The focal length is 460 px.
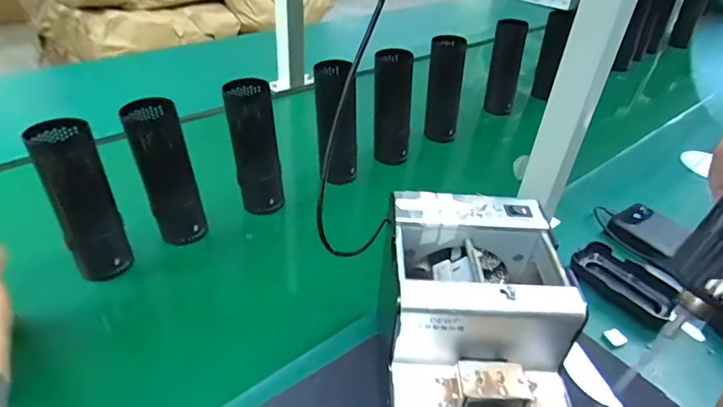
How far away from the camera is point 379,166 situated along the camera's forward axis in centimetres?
73.1

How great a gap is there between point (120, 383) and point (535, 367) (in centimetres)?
44.0

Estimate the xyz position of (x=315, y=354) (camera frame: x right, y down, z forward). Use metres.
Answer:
(-0.043, 0.143, 0.436)

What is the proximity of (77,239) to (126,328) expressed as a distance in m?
0.13

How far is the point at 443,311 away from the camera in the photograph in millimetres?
301

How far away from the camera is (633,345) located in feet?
1.55

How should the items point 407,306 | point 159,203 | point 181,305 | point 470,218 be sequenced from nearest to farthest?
point 407,306 → point 470,218 → point 159,203 → point 181,305

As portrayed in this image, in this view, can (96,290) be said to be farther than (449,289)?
Yes

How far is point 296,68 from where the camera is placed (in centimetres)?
88.5

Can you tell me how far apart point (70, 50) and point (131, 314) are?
171.4 cm

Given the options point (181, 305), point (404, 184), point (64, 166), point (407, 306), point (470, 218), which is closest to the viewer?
point (407, 306)

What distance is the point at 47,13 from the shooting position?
184.7 cm

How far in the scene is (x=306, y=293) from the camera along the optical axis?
623 mm

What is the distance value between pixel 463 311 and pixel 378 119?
0.45 metres

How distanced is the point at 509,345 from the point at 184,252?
0.42 meters

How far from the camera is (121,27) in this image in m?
1.68

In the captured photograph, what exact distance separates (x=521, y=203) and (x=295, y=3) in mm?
624

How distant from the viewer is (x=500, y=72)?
35.63 inches

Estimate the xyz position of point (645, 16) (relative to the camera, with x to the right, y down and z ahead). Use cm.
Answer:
(86.0, -56.4, 139.7)

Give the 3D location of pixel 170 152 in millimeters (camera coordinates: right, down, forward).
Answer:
(-210, -56, 509)

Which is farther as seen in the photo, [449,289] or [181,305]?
[181,305]

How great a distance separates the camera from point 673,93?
163.1cm

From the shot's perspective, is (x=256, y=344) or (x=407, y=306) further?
(x=256, y=344)
